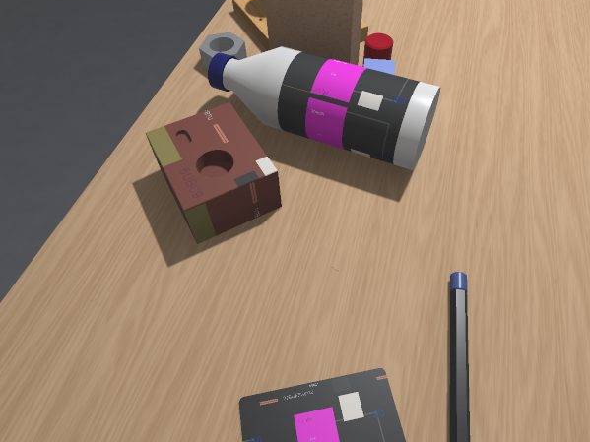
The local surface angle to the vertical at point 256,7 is 90°.
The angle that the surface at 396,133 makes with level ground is 63°.
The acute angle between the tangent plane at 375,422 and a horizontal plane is 0°.
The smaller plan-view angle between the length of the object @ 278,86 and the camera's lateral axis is 25°.
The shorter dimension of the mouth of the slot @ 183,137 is 1 cm.
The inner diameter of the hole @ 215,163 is 3 cm.
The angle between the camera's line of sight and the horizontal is 55°.
